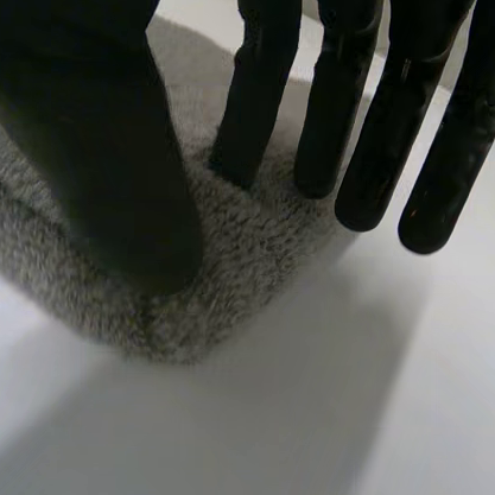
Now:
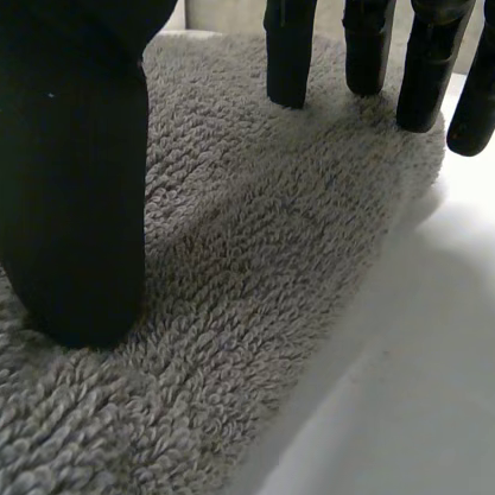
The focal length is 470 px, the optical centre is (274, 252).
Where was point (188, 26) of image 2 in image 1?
out of view
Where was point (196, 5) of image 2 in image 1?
out of view
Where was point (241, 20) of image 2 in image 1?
out of view
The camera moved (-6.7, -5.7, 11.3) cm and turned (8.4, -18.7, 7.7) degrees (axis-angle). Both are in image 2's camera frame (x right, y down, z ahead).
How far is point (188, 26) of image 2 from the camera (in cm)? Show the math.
In image 1: out of view, so can't triangulate
Estimated depth ≈ 87.3 cm
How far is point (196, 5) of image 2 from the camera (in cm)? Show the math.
In image 1: out of view, so can't triangulate
Estimated depth ≈ 85.4 cm
